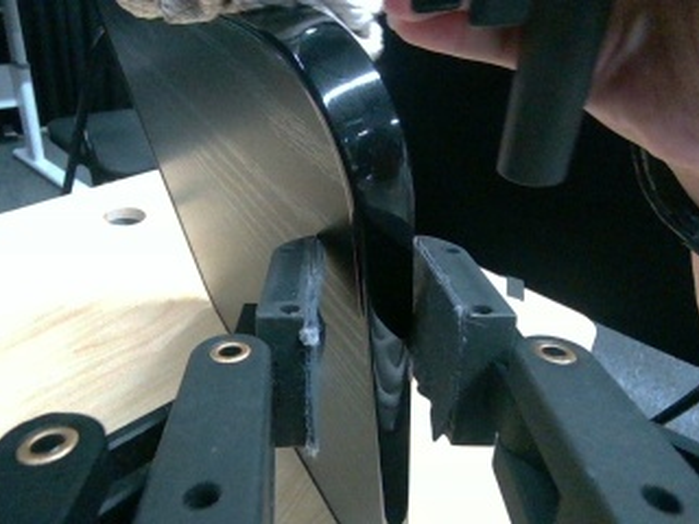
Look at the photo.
> Between the point at (614,66) and the point at (234,55), which is nearer the lens? Tell me briefly.
Looks like the point at (234,55).
> Between the point at (634,503) and the point at (357,225), which is nearer the lens? Tell me briefly.
Looks like the point at (634,503).
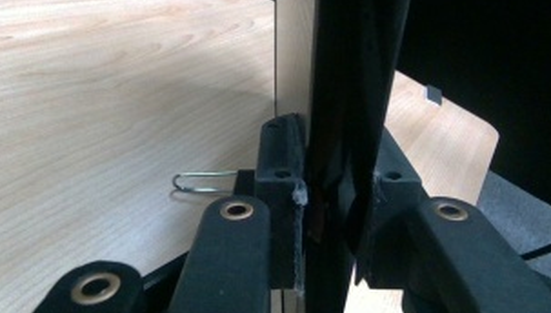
> Between the point at (140,55) and the point at (4,79), which is nearer the lens? Tell me briefly.
Looks like the point at (4,79).
> Between the point at (375,119) and the point at (513,80), which is nearer the lens? Tell me briefly.
Looks like the point at (375,119).
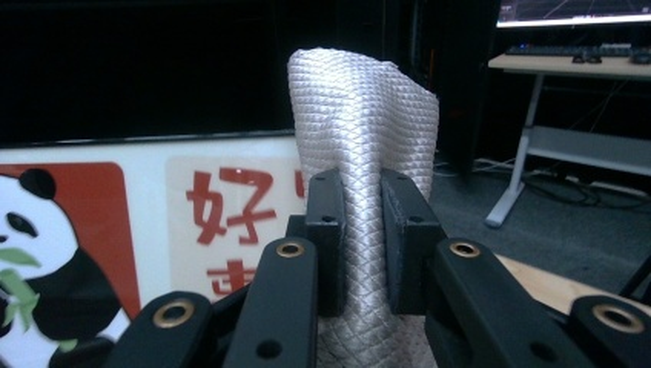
> Between the point at (413,94) and the point at (567,218), which is nearer the lens? Tell me briefly.
Looks like the point at (413,94).
> Between the point at (370,195) and the point at (195,278), which is nearer the lens? Tell me briefly.
Looks like the point at (370,195).
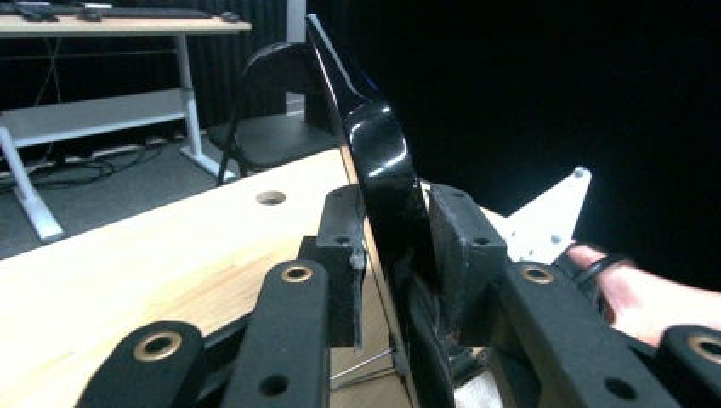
> Between the point at (276,186) and the point at (38,196), which is nearer the lens? Tell me briefly.
Looks like the point at (276,186).
> Between the point at (376,29) and the point at (388,255), which is nearer the lens? Tell me briefly.
Looks like the point at (388,255).
